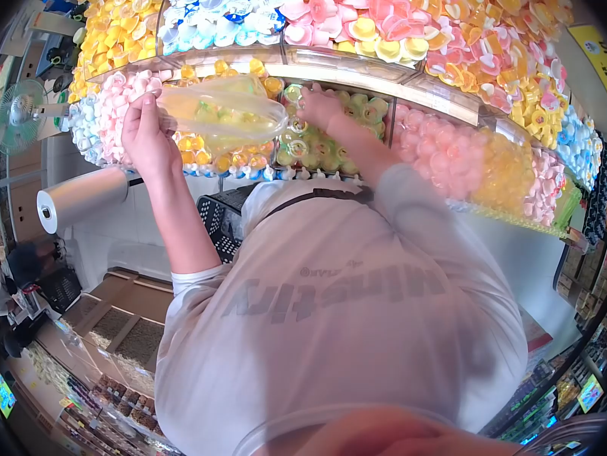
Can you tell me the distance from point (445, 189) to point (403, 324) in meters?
0.514

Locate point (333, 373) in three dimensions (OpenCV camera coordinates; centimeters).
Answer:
(2.5, 12.0, 16.5)

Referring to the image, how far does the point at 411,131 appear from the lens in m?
0.550

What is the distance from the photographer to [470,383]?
137 millimetres

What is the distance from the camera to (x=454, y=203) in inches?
21.40

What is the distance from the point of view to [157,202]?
27.0cm

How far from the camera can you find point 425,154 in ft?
1.696

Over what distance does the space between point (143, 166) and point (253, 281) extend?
0.205 metres

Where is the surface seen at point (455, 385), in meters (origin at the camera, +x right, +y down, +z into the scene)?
(0.136, 0.139, 0.138)

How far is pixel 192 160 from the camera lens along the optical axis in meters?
0.542

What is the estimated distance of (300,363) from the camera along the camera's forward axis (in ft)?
0.579

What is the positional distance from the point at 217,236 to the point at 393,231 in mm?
1202

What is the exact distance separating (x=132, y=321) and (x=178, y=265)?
1.286m

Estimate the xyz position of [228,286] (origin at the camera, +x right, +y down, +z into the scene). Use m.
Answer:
(-0.094, 0.073, 0.277)

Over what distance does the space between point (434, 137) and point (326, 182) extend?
32.6 centimetres

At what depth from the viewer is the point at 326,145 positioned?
581mm

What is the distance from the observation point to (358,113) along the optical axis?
552mm
